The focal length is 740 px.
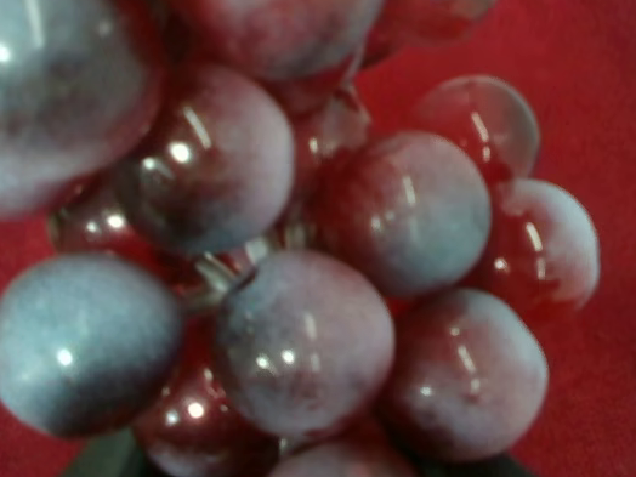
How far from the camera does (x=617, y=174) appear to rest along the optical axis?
1.366 feet

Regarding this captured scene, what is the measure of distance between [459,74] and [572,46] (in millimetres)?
74

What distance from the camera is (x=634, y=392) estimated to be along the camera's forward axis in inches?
14.06

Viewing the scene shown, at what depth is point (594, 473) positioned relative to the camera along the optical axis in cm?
34.1

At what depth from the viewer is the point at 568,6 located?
47.8 cm

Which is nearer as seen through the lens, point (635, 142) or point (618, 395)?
point (618, 395)

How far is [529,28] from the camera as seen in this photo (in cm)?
47.0

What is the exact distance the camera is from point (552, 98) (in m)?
0.44

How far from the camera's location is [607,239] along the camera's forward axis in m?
0.40

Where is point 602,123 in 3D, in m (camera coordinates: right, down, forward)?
(0.166, -0.067, 0.433)

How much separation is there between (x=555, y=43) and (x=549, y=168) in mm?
95

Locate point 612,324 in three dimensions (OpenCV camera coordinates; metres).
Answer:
(0.149, 0.044, 0.374)

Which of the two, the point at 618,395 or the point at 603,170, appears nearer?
the point at 618,395

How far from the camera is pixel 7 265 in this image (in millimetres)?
407

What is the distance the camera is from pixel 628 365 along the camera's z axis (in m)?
0.36

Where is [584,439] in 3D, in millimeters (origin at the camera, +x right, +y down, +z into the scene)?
(125, 94, 348)

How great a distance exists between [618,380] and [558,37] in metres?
0.22

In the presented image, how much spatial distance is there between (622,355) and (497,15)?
0.23 m

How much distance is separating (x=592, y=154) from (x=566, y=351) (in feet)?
0.40

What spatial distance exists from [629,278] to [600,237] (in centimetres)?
2.7
